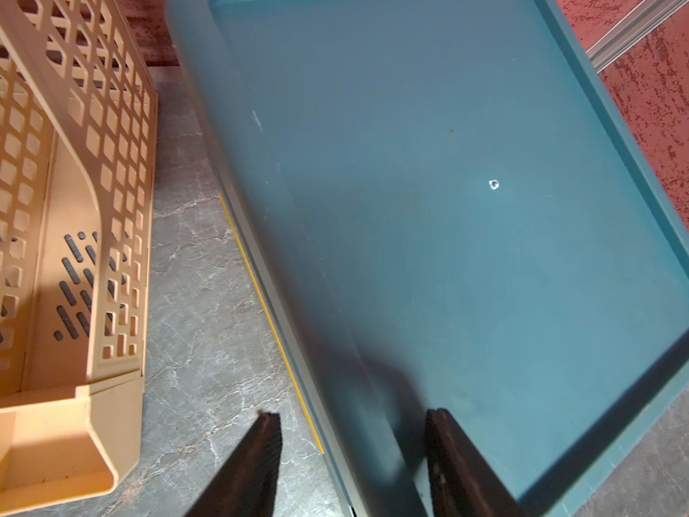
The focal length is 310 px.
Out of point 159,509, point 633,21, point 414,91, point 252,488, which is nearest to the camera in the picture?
point 252,488

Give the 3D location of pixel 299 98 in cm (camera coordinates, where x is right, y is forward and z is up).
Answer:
(-1.6, 11.2, 5.4)

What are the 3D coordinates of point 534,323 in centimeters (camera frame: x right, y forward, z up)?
(7.2, 11.7, -2.3)

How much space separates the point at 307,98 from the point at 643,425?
0.17 metres

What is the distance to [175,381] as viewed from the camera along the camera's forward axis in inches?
10.92

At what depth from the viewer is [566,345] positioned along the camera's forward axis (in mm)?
119

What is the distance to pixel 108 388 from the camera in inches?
8.05

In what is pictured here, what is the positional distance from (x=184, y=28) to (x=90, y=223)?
25.3cm

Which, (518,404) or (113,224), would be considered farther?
(113,224)

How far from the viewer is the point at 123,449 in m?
0.23

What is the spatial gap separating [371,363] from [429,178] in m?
0.07

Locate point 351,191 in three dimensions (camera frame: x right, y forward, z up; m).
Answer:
(0.003, 0.109, 0.022)

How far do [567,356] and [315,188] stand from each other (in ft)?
0.37

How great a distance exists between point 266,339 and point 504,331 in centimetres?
23.6

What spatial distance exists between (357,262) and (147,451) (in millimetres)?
272

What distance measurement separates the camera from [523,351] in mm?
113

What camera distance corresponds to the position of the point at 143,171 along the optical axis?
282 mm

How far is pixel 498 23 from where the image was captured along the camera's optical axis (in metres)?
0.15

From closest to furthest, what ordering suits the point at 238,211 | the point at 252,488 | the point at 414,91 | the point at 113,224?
1. the point at 252,488
2. the point at 238,211
3. the point at 414,91
4. the point at 113,224

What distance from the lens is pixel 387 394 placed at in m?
0.10

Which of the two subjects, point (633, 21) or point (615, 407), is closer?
point (615, 407)

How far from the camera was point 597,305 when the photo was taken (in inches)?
5.00
